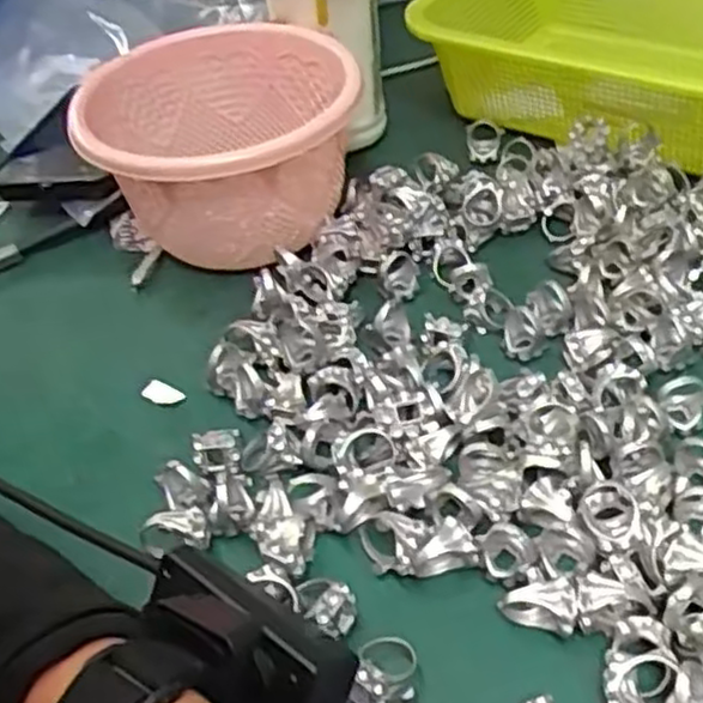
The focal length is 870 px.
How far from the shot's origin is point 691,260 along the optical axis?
1.390ft

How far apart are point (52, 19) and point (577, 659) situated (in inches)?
23.23

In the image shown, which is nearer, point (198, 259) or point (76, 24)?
point (198, 259)

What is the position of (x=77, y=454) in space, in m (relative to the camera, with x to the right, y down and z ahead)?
(-0.125, 0.047, 0.401)

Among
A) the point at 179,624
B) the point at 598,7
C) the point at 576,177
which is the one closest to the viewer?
the point at 179,624

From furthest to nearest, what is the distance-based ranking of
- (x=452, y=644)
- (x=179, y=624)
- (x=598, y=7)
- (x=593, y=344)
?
(x=598, y=7) → (x=593, y=344) → (x=452, y=644) → (x=179, y=624)

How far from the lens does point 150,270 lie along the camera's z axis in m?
0.48

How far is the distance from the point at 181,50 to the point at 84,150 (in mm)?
108

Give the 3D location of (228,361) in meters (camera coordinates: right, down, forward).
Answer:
(-0.058, 0.005, 0.415)

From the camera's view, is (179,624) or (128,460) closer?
(179,624)

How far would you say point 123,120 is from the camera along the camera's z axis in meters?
0.50

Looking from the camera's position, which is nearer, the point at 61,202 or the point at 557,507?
the point at 557,507

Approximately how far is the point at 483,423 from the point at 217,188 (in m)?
0.17

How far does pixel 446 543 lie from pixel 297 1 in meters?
0.32

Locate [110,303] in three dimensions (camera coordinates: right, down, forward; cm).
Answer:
(-12.9, -2.6, 47.3)

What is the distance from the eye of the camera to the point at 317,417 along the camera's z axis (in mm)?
367

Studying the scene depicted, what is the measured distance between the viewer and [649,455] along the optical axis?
347 millimetres

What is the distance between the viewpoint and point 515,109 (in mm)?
539

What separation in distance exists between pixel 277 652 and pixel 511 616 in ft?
0.32

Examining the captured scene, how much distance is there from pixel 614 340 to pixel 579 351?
0.055ft

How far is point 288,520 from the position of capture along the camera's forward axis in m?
0.33

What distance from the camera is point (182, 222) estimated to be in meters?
0.45

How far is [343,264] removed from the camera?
0.46 metres
